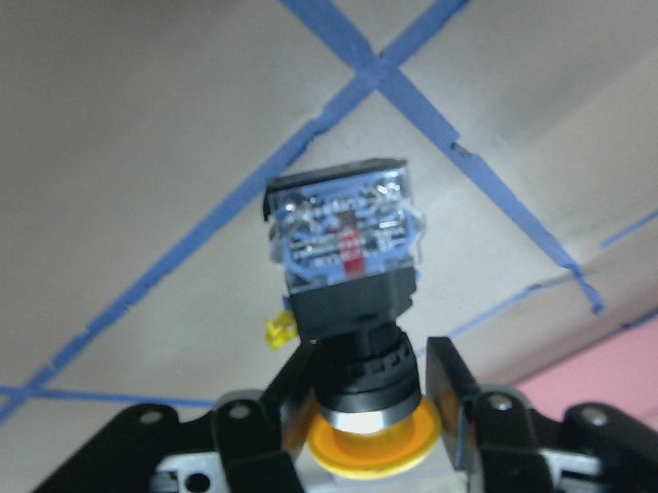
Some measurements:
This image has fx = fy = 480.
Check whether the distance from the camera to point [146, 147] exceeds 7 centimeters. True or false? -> true
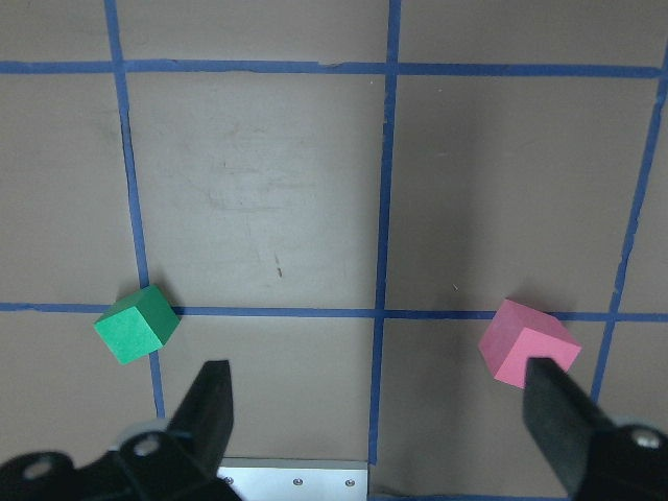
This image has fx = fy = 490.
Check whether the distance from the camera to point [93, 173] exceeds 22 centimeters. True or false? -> true
